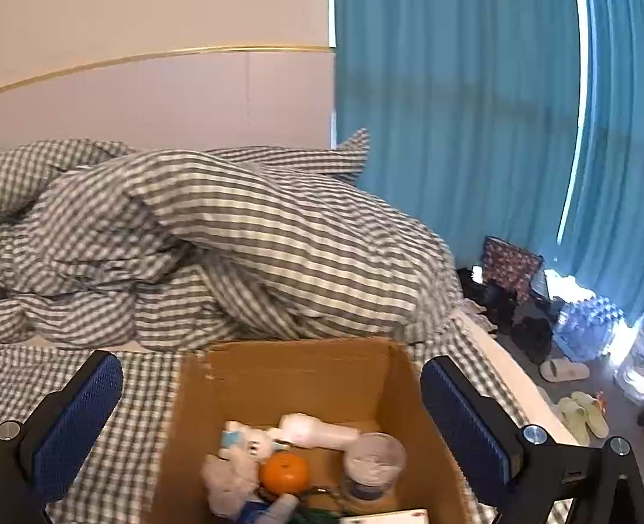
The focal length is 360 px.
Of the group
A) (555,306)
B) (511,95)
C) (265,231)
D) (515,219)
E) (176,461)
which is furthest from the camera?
(515,219)

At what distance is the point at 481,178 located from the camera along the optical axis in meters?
1.705

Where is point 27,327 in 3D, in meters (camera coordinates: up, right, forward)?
(-0.142, -0.594, 0.545)

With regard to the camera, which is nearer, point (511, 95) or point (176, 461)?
point (176, 461)

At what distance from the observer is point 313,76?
1.258 metres

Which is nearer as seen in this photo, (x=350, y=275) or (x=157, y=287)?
(x=350, y=275)

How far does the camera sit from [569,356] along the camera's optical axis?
1382mm

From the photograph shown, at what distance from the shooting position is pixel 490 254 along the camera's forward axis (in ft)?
6.137

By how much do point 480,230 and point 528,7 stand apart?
1.281m

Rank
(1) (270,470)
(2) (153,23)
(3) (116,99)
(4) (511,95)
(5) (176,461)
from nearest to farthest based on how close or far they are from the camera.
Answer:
(5) (176,461)
(1) (270,470)
(2) (153,23)
(3) (116,99)
(4) (511,95)

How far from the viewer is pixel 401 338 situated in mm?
516

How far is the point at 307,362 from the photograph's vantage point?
1.364ft

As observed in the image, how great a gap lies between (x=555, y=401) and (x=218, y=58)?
187.3 centimetres

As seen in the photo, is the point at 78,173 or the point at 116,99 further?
the point at 116,99

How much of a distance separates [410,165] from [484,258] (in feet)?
2.416

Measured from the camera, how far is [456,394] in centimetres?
9.3

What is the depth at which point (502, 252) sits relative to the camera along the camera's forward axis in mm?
1844

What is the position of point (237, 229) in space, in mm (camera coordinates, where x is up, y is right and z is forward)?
(40, -101, 425)

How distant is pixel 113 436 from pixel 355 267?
0.413m

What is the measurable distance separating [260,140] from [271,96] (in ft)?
0.584

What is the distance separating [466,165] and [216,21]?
1306 mm

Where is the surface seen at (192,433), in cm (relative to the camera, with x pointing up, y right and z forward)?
(-17.9, -12.8, 32.4)

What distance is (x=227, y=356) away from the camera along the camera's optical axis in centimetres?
40.2
